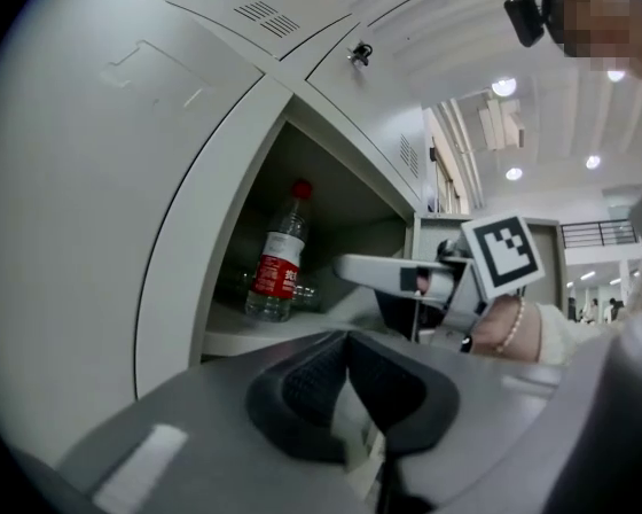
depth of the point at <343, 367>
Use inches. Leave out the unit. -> 4.0
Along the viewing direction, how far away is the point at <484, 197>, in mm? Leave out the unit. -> 4475
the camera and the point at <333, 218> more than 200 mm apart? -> Yes
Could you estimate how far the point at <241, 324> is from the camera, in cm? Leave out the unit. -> 18.0
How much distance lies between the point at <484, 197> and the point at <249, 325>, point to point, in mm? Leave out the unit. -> 7681
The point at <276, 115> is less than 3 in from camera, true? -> No
